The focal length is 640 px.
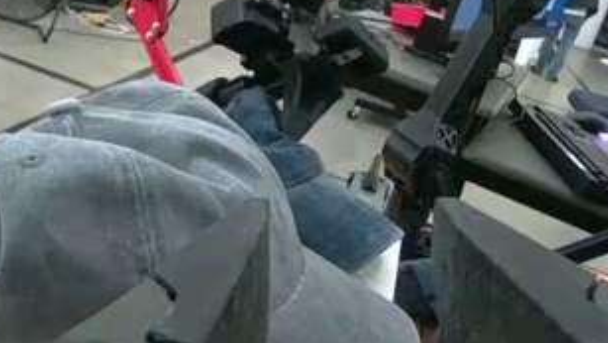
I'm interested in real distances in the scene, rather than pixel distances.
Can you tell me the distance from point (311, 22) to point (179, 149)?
1.056 feet

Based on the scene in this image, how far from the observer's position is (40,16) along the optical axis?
315.7 centimetres

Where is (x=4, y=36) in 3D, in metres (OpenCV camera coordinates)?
(-1.359, -0.612, 2.840)

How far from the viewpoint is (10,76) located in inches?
100.62

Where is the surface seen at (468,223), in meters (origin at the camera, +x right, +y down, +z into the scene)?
(0.024, 0.007, 0.093)

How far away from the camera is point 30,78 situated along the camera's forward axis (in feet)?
8.497

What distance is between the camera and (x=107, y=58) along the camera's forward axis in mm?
2957

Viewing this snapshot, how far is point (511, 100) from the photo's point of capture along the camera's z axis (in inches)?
42.11

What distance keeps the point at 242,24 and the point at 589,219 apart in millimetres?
550

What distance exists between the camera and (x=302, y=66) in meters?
0.512

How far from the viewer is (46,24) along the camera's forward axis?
3.113 metres

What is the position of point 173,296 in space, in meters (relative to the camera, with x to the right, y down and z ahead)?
(-0.014, 0.013, 0.072)

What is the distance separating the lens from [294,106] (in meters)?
0.507

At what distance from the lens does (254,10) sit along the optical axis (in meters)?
0.531

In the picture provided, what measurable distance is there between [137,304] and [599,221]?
0.857 metres
